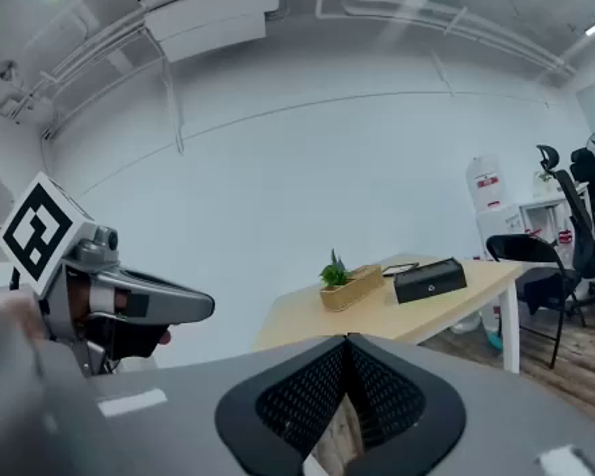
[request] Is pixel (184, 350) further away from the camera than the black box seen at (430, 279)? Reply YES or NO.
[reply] YES
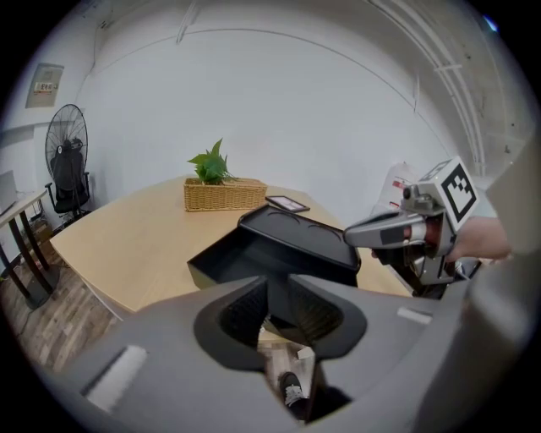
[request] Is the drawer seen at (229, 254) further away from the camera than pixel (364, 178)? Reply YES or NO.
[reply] NO
